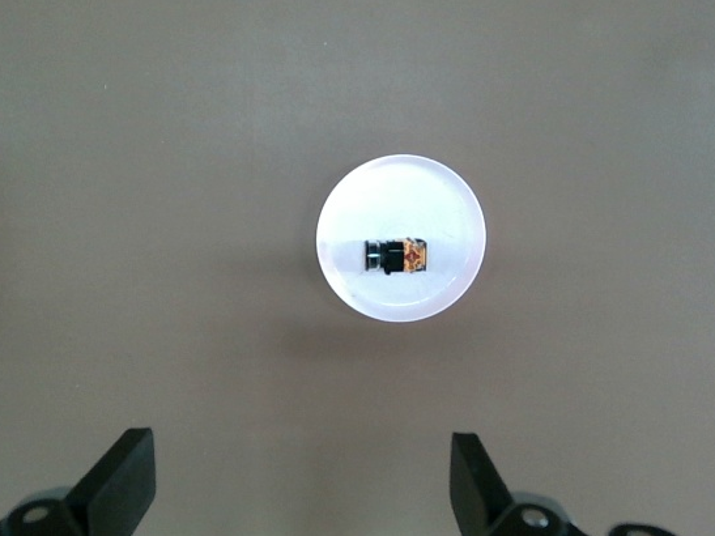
i need the depth for pixel <383, 259>
552mm
need distance the white plate near <443, 212> to the orange switch near <395, 256>
77mm
Please estimate how far pixel <26, 310> lies from pixel <303, 136>.
384mm
How far away from the viewer does the white plate near <443, 212> sit?
570mm
What distance is the orange switch near <395, 256> from the camera at?
551mm
How far off is pixel <139, 314> from whoever took this picture?
583mm
How far does pixel <139, 314> sit from pixel <224, 92>?
272mm
